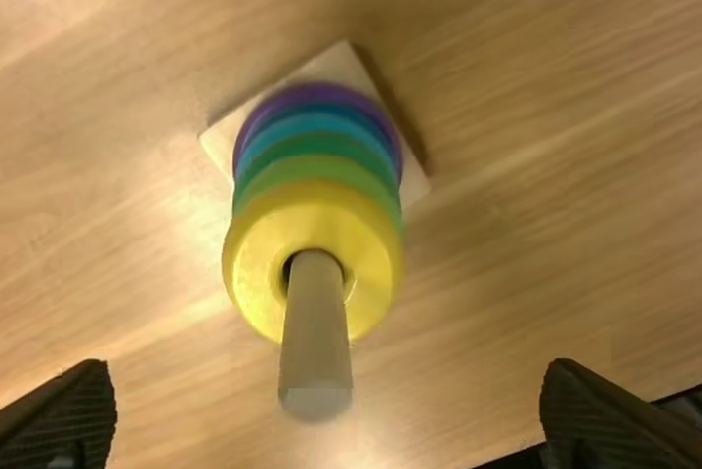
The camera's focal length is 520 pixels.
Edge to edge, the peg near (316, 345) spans 13 mm.
